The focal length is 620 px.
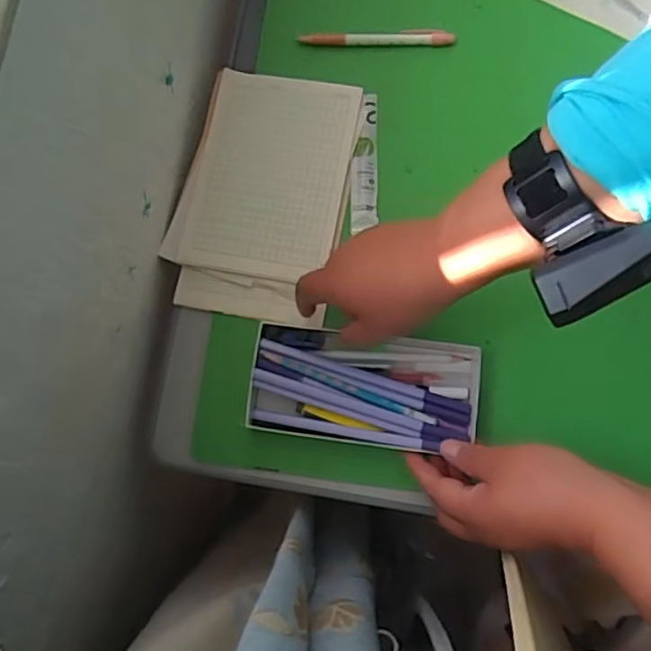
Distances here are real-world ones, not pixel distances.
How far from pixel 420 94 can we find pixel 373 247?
21.2cm

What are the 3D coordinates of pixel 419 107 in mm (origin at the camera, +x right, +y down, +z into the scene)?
(87, -201, 568)

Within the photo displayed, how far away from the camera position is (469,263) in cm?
37.6

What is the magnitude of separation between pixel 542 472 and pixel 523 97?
356 mm

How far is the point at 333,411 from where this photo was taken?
19.13 inches

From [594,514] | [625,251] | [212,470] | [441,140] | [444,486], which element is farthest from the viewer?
[441,140]

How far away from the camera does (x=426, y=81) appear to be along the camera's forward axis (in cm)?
57.4

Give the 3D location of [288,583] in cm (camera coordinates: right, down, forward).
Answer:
(-2.3, 16.0, 38.2)

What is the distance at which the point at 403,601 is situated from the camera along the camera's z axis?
0.84 m

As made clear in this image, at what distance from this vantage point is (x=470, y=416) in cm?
49.2

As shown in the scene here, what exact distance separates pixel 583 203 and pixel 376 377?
0.21m

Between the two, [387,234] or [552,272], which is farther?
[387,234]

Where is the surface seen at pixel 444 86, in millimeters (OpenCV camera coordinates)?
(111, -222, 573)

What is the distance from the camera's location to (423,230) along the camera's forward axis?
1.366 feet

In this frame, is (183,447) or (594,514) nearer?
(594,514)

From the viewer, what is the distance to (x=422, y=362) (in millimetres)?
511

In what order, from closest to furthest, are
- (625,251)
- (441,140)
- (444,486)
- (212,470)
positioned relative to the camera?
1. (625,251)
2. (444,486)
3. (212,470)
4. (441,140)

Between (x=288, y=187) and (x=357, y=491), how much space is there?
27.0cm

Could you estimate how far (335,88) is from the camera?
56.7cm

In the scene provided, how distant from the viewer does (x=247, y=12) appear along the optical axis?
66.8 centimetres

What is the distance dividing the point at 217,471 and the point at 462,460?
0.653 ft

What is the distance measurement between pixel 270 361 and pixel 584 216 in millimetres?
256

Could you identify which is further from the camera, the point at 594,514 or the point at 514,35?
the point at 514,35
